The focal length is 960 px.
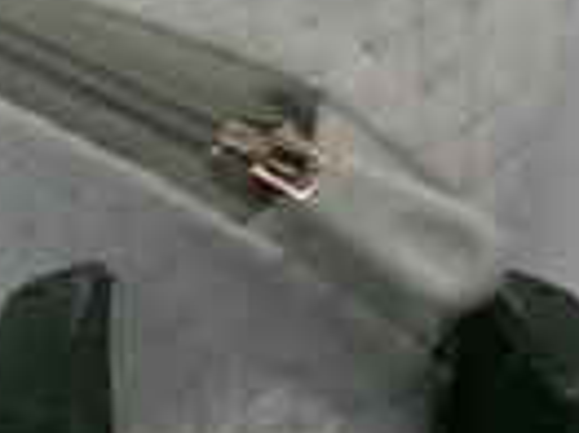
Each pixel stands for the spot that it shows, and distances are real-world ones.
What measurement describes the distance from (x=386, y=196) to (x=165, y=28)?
0.037 meters

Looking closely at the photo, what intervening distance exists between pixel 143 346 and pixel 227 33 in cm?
3.7

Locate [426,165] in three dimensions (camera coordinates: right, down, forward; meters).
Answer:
(0.014, -0.005, 0.102)

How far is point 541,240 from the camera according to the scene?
0.419ft

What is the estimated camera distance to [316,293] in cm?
9.5

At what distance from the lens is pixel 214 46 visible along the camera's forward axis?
10.9cm

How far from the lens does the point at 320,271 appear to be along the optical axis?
9.5cm

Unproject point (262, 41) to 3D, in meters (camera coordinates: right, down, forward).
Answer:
(-0.003, -0.019, 0.109)

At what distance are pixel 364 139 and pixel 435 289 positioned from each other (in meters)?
0.019

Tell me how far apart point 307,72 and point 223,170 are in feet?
0.046

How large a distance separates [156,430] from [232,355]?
1.1 centimetres

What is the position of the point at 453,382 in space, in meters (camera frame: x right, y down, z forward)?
(0.016, 0.017, 0.095)

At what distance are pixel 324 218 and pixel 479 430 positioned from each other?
2.5cm

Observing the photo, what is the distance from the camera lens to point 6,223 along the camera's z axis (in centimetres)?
11.0

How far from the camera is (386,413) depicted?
9.4 centimetres

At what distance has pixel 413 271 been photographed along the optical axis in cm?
9.1

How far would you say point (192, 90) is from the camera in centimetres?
10.5

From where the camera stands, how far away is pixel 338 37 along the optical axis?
110mm
